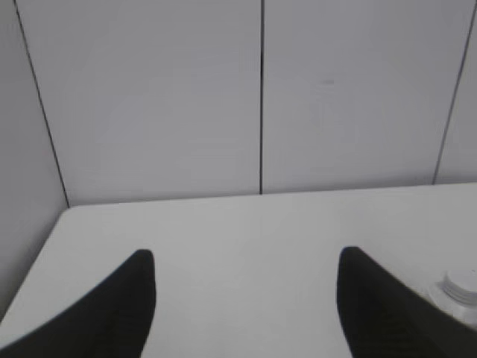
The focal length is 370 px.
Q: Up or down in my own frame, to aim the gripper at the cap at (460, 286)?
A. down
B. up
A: A
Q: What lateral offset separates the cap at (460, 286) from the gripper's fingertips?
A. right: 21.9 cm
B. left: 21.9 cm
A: A
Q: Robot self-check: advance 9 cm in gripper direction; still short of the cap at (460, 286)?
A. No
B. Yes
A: B
